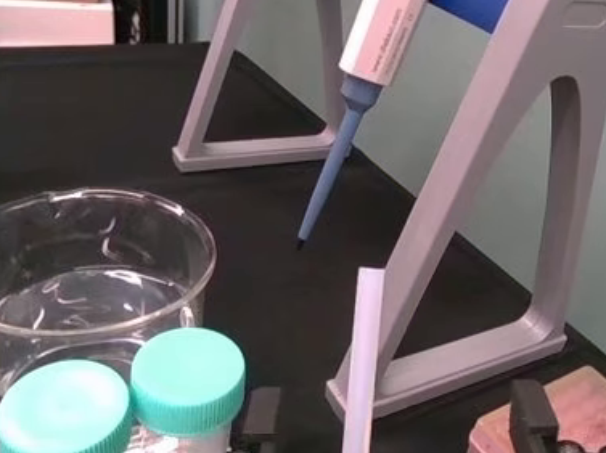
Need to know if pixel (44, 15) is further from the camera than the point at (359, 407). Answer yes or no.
yes

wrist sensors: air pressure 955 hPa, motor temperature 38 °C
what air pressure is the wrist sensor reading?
955 hPa

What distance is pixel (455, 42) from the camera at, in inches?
approximately 32.9 inches

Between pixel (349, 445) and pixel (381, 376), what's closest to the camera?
pixel (349, 445)

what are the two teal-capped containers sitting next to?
they're next to the clear glass beaker.

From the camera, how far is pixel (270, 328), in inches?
approximately 15.7 inches

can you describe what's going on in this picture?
it looks like a lab bench with a black surface, where a pipette hangs from a grey stand. a clear glass beaker and two tubes with teal caps sit on the left. a pale upright strip stands near the bottom middle, and there's a pinkish object in the lower right corner.

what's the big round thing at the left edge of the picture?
it's a clear glass beaker.

